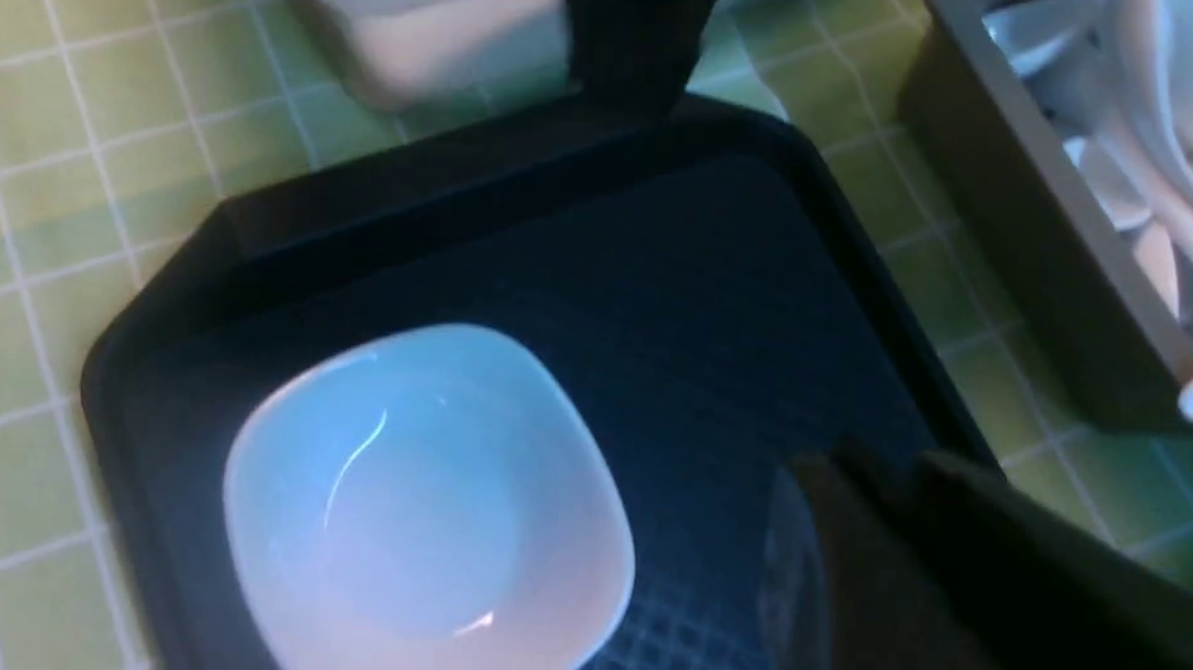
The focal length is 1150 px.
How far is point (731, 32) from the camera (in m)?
0.505
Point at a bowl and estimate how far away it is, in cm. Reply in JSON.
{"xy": [428, 521], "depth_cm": 40.7}
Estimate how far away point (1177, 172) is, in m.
0.417
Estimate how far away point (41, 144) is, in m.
0.447
